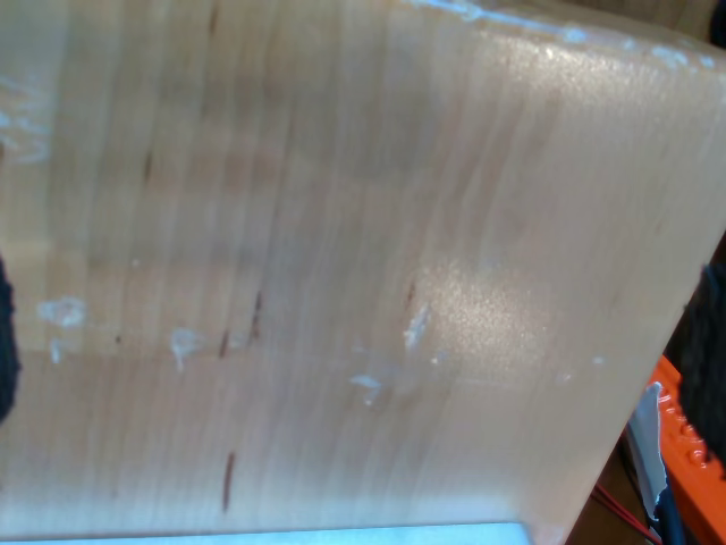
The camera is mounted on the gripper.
The spot at pixel (167, 414) has a depth from the camera of 12.9 cm.
From the viewpoint of this photo, the spot at pixel (90, 120) is 10.0 cm away.
The range from the camera to the spot at pixel (470, 422) is 14.7 cm.
The spot at pixel (231, 414) has a depth from the camera of 13.2 cm.
The spot at pixel (275, 295) is at a depth of 12.1 cm.
The spot at pixel (167, 414) lies at a distance from the spot at pixel (231, 414) of about 1.2 cm.
In this image, the depth of the spot at pixel (178, 338) is roughly 12.1 cm.
A string stretched from the spot at pixel (90, 120) to the spot at pixel (453, 333) would measure 7.4 cm.
